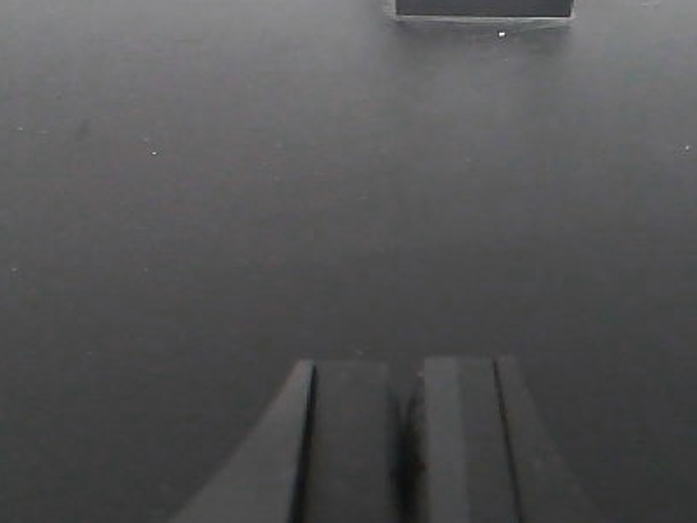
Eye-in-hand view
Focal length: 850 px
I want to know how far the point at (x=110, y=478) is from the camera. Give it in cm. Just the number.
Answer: 30.4
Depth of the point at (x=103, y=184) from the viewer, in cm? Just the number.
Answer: 46.7
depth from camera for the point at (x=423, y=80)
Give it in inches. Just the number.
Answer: 23.0
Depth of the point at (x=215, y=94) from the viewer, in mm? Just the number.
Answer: 564
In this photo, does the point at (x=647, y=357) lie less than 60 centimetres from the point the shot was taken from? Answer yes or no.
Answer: yes
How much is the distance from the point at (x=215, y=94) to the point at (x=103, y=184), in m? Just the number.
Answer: 0.126
